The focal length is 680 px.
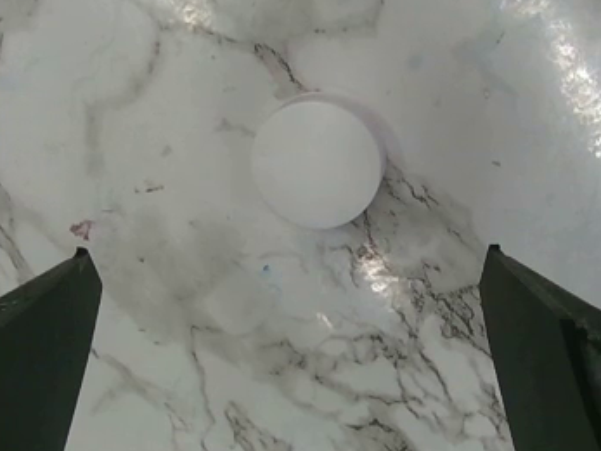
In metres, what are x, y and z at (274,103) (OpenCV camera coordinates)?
(-0.008, -0.037, 0.205)

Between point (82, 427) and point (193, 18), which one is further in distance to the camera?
point (82, 427)

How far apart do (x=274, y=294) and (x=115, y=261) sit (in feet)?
0.18

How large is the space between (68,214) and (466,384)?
0.473 ft

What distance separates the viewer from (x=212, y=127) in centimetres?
21.1

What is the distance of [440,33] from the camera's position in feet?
0.62

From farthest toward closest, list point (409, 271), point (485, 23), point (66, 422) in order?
point (409, 271)
point (485, 23)
point (66, 422)

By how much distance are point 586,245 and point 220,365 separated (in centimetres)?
12.7

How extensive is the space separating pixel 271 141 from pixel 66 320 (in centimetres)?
8.7

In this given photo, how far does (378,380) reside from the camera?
0.23 m

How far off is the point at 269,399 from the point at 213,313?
37 mm

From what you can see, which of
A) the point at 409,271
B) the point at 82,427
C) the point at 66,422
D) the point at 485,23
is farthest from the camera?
the point at 82,427

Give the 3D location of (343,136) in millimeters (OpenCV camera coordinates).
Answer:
(13, -26, 195)

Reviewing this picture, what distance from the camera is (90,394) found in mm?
256

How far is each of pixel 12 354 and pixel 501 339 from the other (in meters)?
0.09

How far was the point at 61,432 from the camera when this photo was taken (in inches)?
5.15

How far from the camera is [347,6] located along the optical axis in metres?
0.19

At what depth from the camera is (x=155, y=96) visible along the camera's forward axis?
0.21 meters

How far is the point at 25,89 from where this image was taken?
21.8cm

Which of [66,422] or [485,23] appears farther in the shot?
[485,23]

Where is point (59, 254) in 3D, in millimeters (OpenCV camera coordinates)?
(-83, 10, 237)

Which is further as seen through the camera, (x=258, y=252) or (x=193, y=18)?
(x=258, y=252)

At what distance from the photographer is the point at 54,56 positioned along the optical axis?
0.21 m
